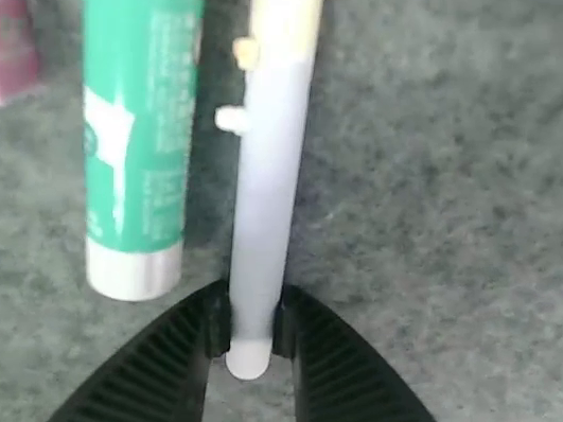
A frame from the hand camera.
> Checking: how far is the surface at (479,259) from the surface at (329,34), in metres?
It's about 0.064 metres.
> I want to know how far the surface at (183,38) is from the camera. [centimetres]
The camera is 8.2 centimetres from the surface at (183,38).
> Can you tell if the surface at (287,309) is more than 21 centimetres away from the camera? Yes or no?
No.
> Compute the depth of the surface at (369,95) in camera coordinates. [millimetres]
I'd say 99 millimetres.
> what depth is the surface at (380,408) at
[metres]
Roughly 0.087 metres from the viewpoint.
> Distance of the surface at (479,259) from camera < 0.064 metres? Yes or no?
No.
